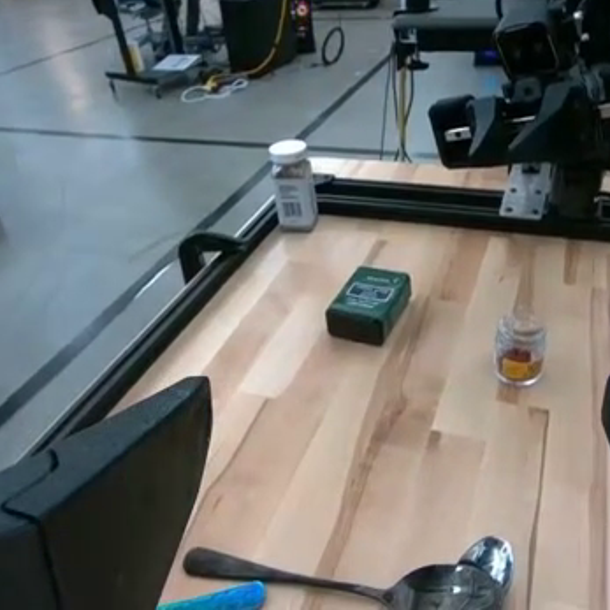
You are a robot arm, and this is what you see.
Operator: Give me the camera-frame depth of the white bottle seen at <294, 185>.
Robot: 69.4 cm
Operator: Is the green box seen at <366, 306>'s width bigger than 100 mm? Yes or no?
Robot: no
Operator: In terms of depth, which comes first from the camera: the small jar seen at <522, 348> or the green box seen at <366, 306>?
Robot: the small jar
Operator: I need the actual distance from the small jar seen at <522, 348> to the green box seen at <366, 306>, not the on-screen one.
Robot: 15.1 cm
